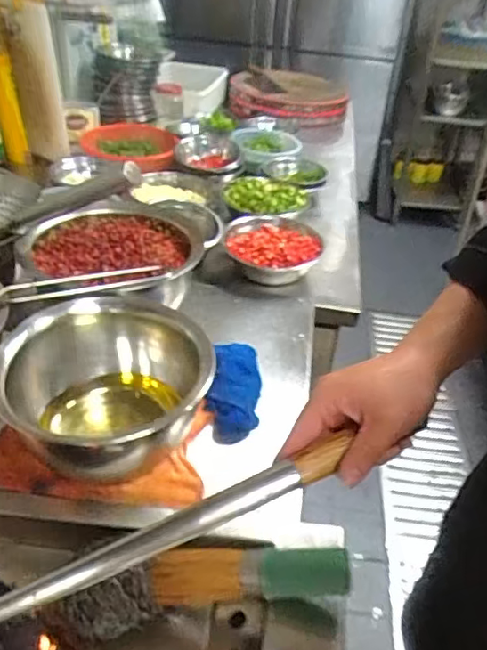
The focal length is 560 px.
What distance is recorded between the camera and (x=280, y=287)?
1131mm

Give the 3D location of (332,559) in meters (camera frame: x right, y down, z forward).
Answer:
(0.090, 0.235, 0.562)

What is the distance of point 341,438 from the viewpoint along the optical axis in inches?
16.76

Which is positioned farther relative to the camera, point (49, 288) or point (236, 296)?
point (236, 296)

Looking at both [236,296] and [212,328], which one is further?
[236,296]

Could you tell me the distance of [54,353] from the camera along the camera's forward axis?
768mm

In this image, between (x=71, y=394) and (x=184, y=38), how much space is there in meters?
2.259

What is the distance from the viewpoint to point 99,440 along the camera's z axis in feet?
1.926

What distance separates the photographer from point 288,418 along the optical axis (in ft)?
3.067

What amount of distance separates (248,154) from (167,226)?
0.623m

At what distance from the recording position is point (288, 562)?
571 mm

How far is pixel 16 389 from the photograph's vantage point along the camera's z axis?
2.496ft

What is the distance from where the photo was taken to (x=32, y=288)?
0.766 meters

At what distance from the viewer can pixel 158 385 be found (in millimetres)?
796

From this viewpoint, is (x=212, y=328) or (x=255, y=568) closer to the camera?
(x=255, y=568)

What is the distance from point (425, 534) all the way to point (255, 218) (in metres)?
0.996

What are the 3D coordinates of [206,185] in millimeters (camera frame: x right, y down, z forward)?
(-91, -343, 1373)

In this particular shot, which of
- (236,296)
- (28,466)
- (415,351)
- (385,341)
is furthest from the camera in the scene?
(385,341)

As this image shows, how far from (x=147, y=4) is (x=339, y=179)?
1.163 meters

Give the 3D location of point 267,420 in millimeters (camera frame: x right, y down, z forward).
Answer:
(40, 157, 925)

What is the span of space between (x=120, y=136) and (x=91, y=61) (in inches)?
9.86

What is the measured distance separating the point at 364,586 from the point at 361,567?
1.82 inches

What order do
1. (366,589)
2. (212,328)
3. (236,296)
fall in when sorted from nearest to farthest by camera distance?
(212,328) < (236,296) < (366,589)
